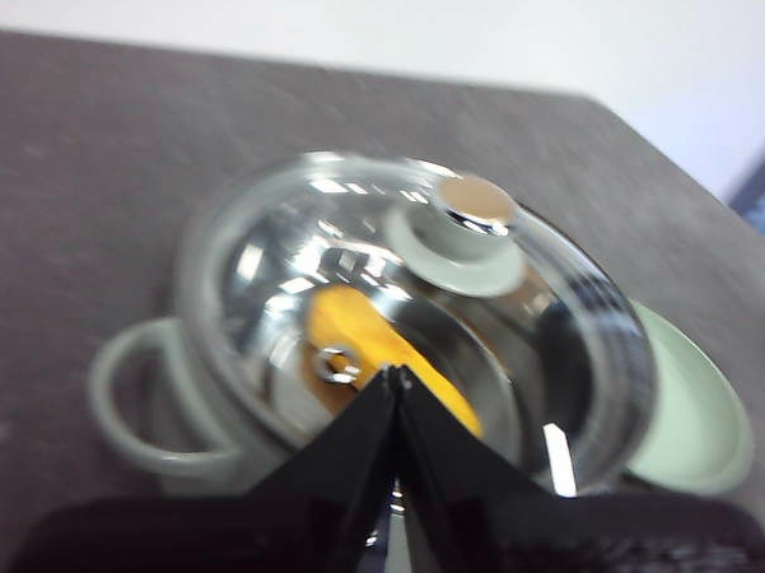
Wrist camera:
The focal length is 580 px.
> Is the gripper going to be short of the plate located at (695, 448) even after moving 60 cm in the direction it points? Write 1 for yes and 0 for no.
0
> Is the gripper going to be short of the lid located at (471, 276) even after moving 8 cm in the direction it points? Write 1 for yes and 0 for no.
1
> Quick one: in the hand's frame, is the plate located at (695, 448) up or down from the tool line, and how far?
The gripper's vertical error to the plate located at (695, 448), expressed in its own frame, is 22.8 cm down.
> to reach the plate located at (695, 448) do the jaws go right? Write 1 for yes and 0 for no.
1
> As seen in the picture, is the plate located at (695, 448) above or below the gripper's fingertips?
The plate located at (695, 448) appears below the gripper's fingertips in the picture.
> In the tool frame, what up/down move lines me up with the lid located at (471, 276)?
The TCP, moving up or down in the tool frame to center on the lid located at (471, 276), needs to go 2.2 cm down.
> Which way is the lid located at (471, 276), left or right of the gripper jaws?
From the hand's current position, the lid located at (471, 276) is to the right.
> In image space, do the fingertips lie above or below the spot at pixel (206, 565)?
In the 2D image, the fingertips are above the spot at pixel (206, 565).
